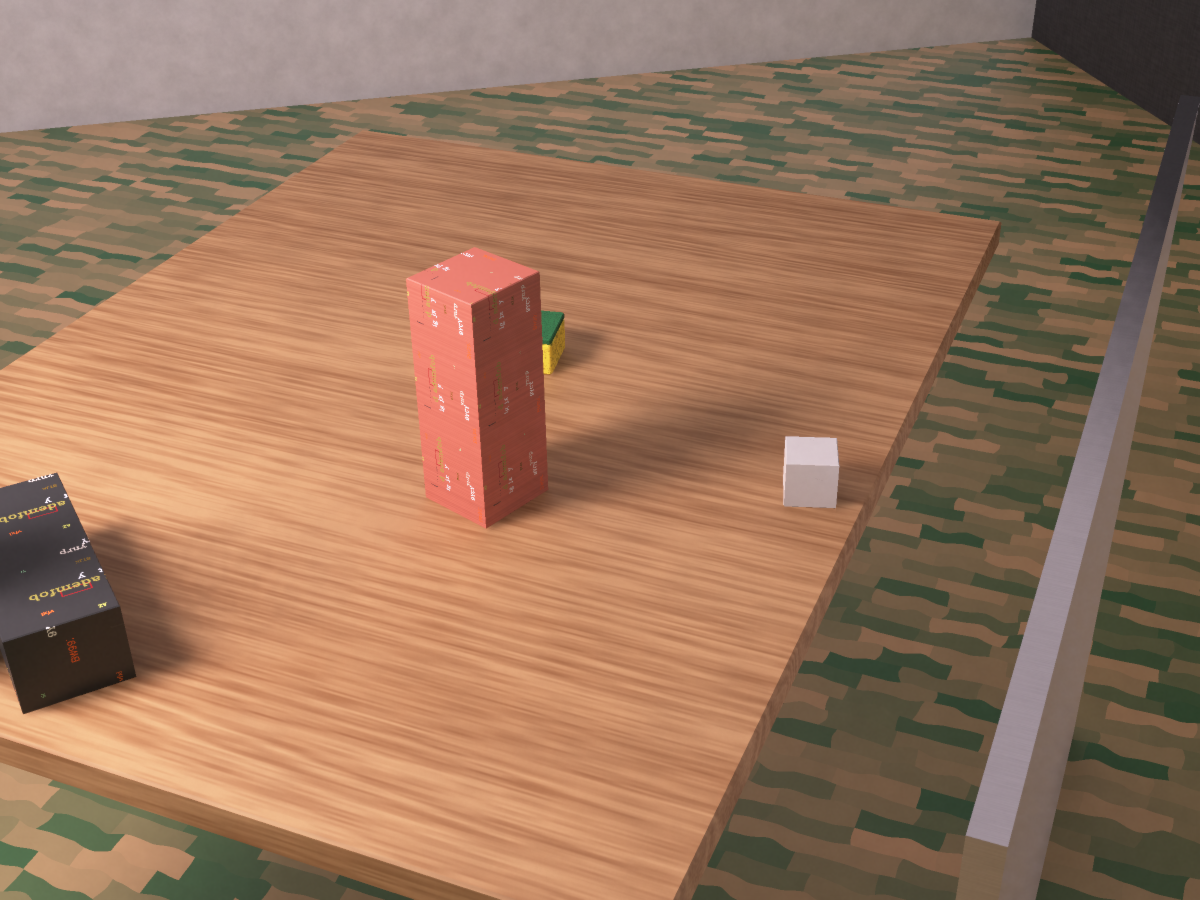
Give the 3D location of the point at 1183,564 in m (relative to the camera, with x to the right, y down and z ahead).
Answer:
(0.907, 0.178, 2.385)

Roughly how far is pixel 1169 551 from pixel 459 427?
1.582 meters

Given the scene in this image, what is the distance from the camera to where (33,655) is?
1.043 meters

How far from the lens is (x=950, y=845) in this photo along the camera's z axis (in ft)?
6.245

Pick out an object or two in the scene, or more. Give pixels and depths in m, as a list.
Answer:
- block (810, 472): 1.241 m

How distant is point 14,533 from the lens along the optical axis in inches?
44.58

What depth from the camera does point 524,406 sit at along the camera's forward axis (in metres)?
1.223

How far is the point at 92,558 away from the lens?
1104 millimetres

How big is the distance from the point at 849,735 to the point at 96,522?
115.4cm

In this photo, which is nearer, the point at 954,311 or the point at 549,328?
the point at 549,328

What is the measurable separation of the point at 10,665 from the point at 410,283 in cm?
39.6

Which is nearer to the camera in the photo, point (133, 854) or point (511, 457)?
point (511, 457)

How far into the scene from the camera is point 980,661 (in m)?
2.198

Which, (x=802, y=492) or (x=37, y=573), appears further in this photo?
(x=802, y=492)

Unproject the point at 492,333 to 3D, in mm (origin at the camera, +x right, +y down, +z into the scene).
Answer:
(-81, -88, 1162)

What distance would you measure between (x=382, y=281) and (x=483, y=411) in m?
0.489

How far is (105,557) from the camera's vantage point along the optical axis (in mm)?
1216

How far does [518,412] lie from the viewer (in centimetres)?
122.0
